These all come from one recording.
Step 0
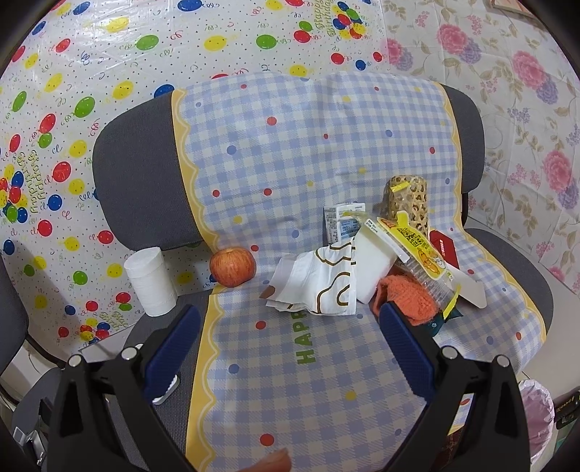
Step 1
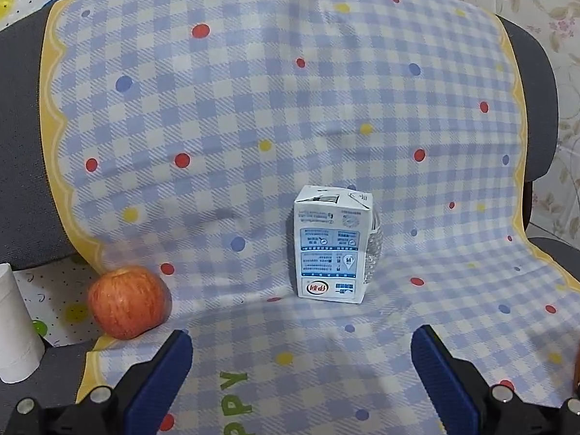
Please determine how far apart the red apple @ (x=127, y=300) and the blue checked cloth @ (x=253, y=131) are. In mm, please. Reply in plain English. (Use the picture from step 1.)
The Euclidean distance from the red apple @ (x=127, y=300) to the blue checked cloth @ (x=253, y=131) measures 187 millimetres.
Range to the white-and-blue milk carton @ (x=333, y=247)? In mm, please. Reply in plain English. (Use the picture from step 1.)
The z-distance from the camera to the white-and-blue milk carton @ (x=333, y=247) is 270 millimetres.
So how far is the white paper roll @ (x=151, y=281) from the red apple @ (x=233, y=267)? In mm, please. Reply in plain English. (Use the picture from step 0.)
The red apple @ (x=233, y=267) lies at a distance from the white paper roll @ (x=151, y=281) of about 146 millimetres.
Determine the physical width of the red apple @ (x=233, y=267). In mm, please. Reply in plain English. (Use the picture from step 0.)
The span of the red apple @ (x=233, y=267) from edge to edge is 84 millimetres.
